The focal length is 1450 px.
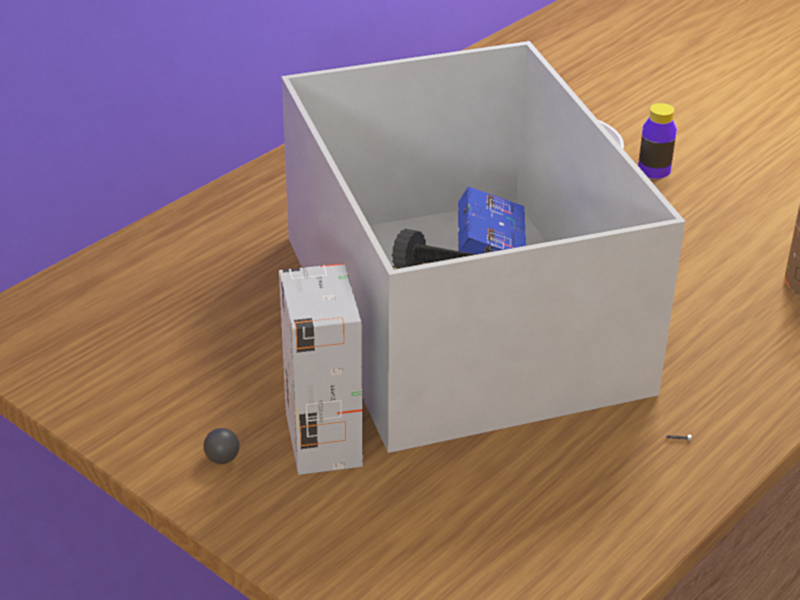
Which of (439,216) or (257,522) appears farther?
(439,216)

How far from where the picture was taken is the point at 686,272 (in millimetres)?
1717

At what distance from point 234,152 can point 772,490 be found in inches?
48.12

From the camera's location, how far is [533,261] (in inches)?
54.12

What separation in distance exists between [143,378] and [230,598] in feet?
2.79

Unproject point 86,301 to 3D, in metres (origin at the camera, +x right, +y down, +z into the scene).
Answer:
(-0.358, 0.002, 1.659)

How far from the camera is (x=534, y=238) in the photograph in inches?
69.51

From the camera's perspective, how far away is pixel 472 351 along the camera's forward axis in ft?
4.65

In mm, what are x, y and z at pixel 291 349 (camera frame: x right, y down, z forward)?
(-101, 46, 1354)

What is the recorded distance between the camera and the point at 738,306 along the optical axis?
5.459 ft

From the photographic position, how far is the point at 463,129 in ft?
5.73

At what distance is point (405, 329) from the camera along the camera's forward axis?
1374 mm

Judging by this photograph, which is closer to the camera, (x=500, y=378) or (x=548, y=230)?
(x=500, y=378)

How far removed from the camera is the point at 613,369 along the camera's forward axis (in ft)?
4.90

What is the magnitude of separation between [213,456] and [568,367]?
1.201 ft

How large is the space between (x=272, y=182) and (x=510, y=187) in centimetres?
30.6

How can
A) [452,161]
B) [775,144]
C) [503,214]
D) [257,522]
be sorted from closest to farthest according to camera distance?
1. [257,522]
2. [503,214]
3. [452,161]
4. [775,144]

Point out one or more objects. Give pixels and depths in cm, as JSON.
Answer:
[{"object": "ball", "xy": [221, 446], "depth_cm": 142.2}]
